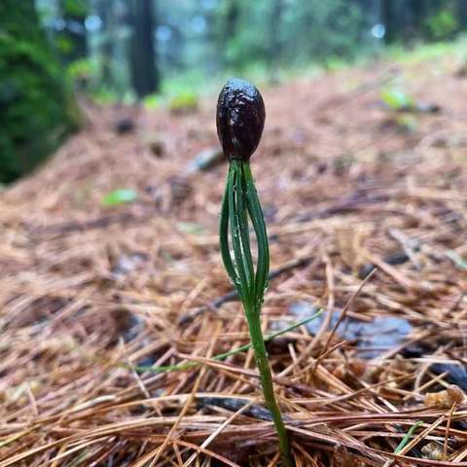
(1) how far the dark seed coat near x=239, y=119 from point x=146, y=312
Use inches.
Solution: Around 2.0 inches.
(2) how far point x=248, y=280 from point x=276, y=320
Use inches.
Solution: Around 1.2 inches.
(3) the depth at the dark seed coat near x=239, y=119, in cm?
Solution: It's 9.2 centimeters away.
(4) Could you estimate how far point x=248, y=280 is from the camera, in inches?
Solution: Estimated at 3.7 inches.
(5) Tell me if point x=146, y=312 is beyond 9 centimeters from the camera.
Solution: Yes
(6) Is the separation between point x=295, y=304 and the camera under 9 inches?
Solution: Yes
